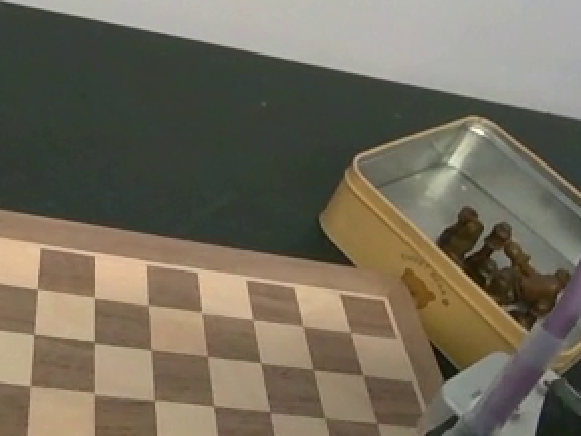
real distance the point at (331, 27) to the point at (101, 204) (centimeters):
34.6
foreground pick, the point at (180, 334) vs the point at (430, 301):
point at (180, 334)
less depth (the point at (469, 190) vs the point at (396, 424)):
point at (396, 424)
distance from camera to the point at (331, 27) (centimeters):
75.8
nearer to lens (the point at (19, 29) / the point at (101, 204)):
point at (101, 204)
dist the point at (396, 424) to the point at (430, 301) (centimeters):
10.8
